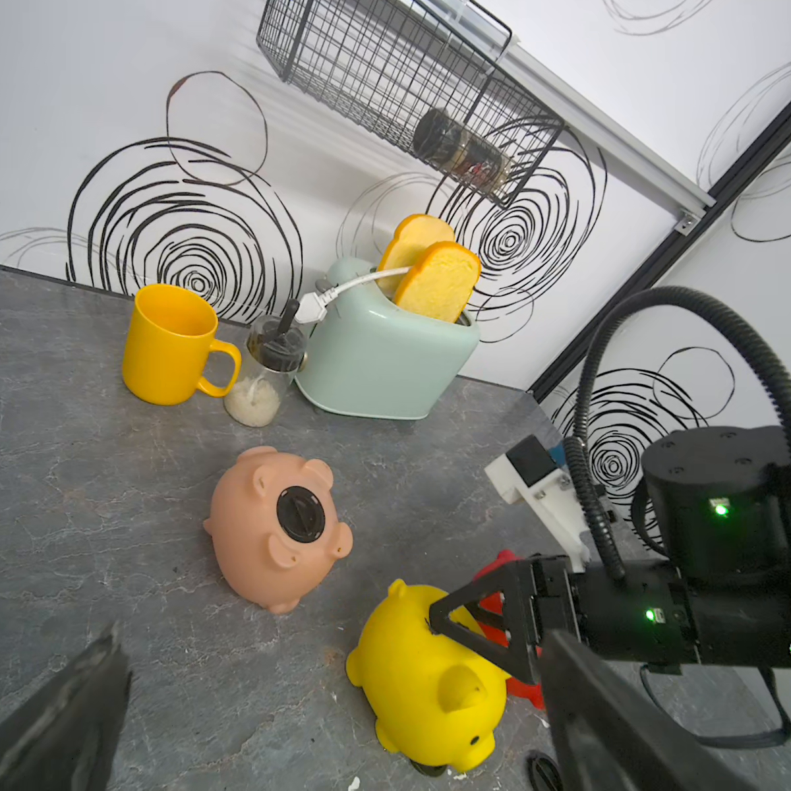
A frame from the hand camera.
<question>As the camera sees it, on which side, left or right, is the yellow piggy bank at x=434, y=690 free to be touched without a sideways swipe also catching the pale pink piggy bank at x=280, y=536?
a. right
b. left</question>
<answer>a</answer>
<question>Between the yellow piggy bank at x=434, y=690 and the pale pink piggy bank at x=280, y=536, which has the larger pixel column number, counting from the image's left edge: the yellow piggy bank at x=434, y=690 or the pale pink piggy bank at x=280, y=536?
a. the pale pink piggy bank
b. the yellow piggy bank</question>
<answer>b</answer>
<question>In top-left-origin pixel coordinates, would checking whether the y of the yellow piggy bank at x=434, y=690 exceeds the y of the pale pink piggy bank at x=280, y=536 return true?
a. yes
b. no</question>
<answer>a</answer>
